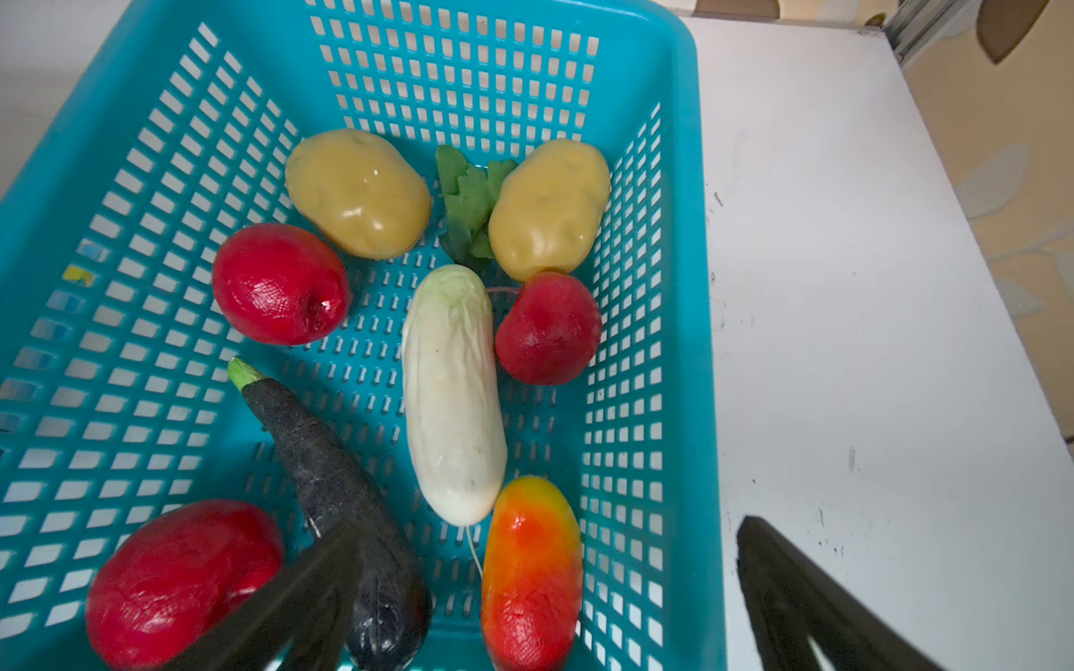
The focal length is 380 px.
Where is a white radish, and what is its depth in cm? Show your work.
Pixel: (456, 439)
Endpoints: (404, 401), (497, 391)
Size in pixels = √((497 - 404)² + (401 - 391)²) = 94 px
Actual size ≈ 4.6 cm
Distance = focal length · actual size / size in pixels = 380 · 4.6 / 94 = 18.6 cm
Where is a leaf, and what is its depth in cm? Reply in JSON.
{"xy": [990, 185], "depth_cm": 36.3}
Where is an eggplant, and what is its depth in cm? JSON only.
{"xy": [337, 490], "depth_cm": 18.0}
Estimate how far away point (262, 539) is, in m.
0.171
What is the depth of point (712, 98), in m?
0.334
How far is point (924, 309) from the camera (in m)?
0.289
